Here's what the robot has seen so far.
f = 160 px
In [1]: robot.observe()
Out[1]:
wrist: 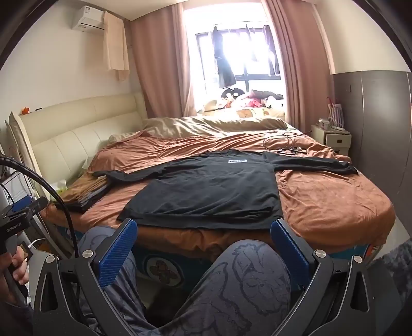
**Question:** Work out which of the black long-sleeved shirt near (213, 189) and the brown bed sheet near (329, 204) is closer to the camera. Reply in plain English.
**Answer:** When the black long-sleeved shirt near (213, 189) and the brown bed sheet near (329, 204) are compared by distance to the camera, the closer is the brown bed sheet.

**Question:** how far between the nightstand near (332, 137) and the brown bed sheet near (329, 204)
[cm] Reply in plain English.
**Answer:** distance from the nightstand near (332, 137) to the brown bed sheet near (329, 204) is roughly 164.7 cm

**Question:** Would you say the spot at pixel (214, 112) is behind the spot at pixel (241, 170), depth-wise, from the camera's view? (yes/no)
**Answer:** Yes

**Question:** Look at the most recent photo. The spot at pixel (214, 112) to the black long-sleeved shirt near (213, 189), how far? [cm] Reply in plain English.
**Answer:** The real-world distance between the spot at pixel (214, 112) and the black long-sleeved shirt near (213, 189) is approximately 168.4 cm.

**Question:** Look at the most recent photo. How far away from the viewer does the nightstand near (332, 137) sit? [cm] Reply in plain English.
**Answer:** Measured from the camera, the nightstand near (332, 137) is 149.2 cm away.

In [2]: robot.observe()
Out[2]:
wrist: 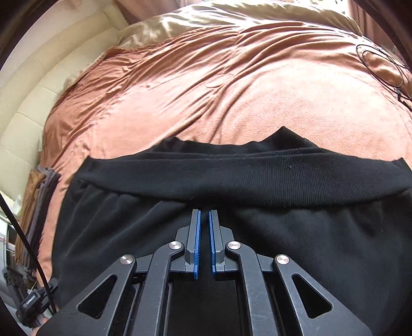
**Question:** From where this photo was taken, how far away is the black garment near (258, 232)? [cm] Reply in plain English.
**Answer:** The black garment near (258, 232) appears at a camera distance of 10.5 cm.

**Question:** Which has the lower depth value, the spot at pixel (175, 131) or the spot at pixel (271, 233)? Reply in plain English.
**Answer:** Looking at the spot at pixel (175, 131) and the spot at pixel (271, 233), what sits nearer the lens is the spot at pixel (271, 233).

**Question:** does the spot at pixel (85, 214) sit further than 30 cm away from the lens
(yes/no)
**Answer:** No

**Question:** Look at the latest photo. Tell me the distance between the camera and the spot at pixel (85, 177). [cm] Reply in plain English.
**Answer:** From the lens, the spot at pixel (85, 177) is about 20.3 cm away.

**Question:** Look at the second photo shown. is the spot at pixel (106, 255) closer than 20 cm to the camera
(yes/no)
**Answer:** Yes

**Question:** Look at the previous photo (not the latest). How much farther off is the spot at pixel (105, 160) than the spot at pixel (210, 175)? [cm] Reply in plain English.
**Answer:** From the camera, the spot at pixel (105, 160) is more distant than the spot at pixel (210, 175) by 27.0 cm.

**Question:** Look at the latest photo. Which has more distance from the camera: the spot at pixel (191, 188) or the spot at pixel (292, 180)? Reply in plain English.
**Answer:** Ranking the spot at pixel (292, 180) and the spot at pixel (191, 188) by depth, the farther comes out as the spot at pixel (191, 188).

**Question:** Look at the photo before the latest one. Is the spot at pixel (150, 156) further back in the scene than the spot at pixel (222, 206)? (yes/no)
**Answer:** Yes

